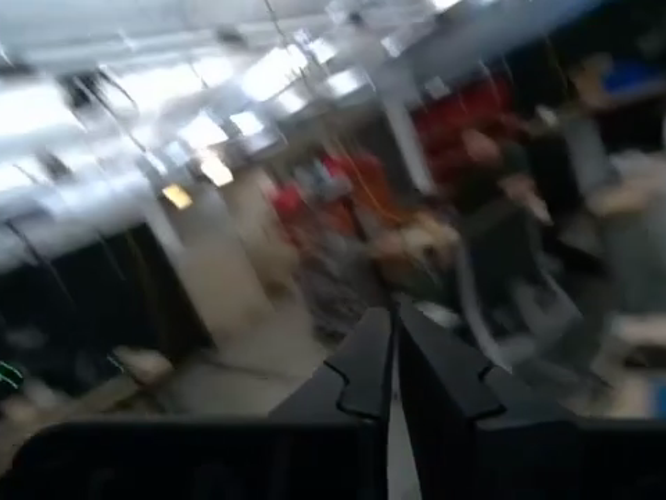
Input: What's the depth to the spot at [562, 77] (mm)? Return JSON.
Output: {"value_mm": 3448}
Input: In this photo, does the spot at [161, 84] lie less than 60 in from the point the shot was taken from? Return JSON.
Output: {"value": false}
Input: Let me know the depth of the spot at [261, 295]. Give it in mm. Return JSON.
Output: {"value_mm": 4945}
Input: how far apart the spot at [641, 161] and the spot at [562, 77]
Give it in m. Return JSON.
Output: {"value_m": 1.277}
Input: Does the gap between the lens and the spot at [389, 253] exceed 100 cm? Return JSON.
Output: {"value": true}
